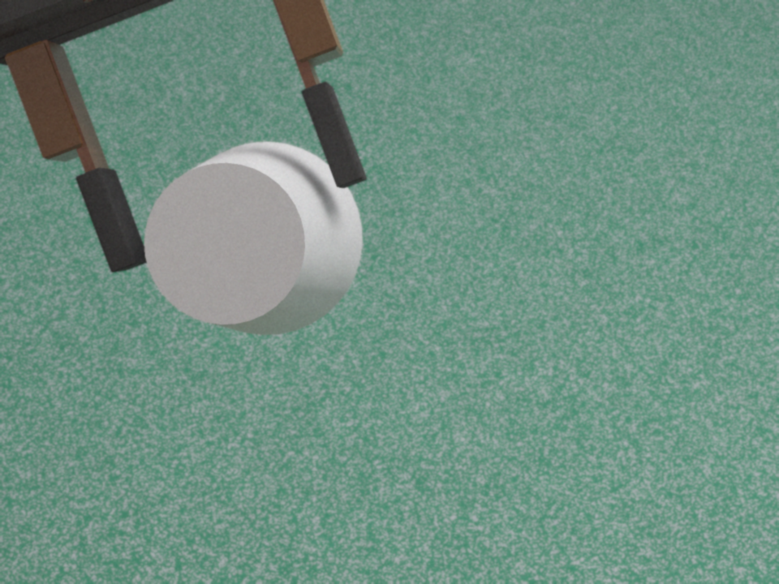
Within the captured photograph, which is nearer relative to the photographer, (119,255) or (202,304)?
(202,304)

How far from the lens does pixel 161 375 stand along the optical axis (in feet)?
6.91

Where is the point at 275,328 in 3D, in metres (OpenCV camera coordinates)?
(-0.039, 0.012, 0.575)

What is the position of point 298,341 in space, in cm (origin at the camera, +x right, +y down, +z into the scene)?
(-11.8, 6.5, 216.1)

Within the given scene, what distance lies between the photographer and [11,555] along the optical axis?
185.7cm

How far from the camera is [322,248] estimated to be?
53.9cm

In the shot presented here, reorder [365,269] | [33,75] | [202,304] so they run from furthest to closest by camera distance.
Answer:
[365,269]
[33,75]
[202,304]

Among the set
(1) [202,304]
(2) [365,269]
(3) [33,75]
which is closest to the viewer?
(1) [202,304]

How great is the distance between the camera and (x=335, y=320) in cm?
219.6

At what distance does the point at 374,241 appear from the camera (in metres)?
2.34

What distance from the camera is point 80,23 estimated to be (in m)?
0.56

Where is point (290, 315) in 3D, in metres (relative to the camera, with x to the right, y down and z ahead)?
(-0.033, 0.008, 0.554)

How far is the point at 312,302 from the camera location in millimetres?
565

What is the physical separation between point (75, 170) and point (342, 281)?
1943mm

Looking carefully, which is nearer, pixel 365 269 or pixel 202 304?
pixel 202 304

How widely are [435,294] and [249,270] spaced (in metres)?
1.73

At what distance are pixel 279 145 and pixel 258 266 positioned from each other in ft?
0.32

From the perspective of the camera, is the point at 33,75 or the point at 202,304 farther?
the point at 33,75

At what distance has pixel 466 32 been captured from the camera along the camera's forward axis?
2.82m

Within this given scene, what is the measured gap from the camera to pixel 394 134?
8.411 ft

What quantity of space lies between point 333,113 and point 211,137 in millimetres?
2028

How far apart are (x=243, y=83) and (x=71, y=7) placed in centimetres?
215.2

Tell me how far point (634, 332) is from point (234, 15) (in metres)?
1.04
